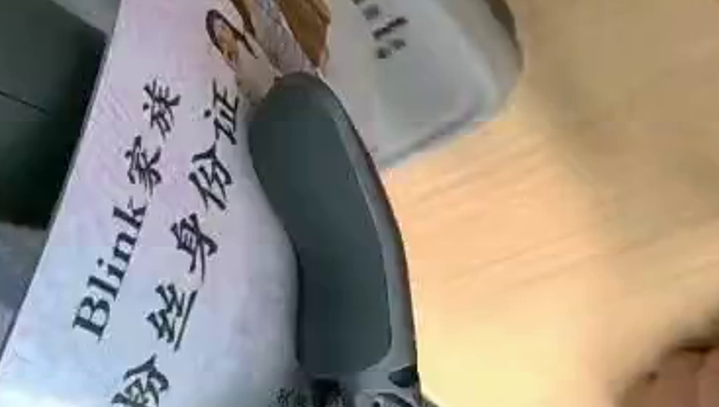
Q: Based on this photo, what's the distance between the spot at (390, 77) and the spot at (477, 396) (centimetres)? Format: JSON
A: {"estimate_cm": 17.4}
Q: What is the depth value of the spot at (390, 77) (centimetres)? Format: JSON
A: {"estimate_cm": 17.1}
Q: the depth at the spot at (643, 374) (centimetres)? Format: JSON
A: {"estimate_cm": 29.9}
